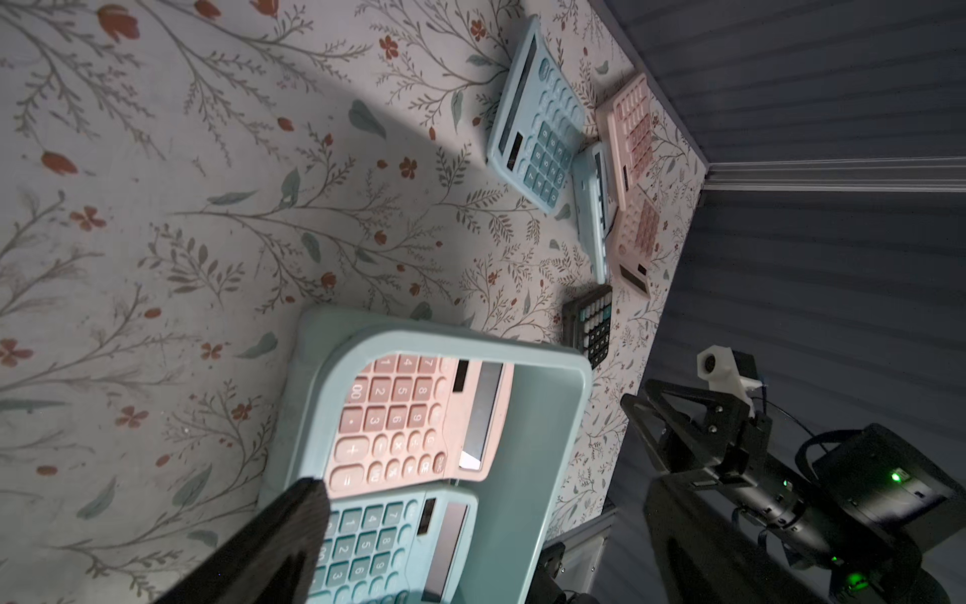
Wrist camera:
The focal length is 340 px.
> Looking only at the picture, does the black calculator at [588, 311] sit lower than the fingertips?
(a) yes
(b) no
(b)
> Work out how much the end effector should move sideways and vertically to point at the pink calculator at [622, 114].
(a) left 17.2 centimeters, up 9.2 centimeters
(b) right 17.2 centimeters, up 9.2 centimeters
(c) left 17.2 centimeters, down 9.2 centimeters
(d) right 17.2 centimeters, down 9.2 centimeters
(b)
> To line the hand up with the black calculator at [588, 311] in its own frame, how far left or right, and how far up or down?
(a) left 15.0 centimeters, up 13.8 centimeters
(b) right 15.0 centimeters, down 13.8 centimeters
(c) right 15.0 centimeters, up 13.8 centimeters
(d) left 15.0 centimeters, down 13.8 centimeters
(b)
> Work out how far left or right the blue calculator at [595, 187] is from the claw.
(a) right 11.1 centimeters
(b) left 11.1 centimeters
(a)
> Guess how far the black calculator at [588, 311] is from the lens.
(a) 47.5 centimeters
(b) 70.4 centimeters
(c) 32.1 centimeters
(a)
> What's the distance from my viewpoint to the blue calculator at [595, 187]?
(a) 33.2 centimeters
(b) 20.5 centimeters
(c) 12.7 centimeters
(a)
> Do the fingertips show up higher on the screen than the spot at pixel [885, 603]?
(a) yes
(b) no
(a)
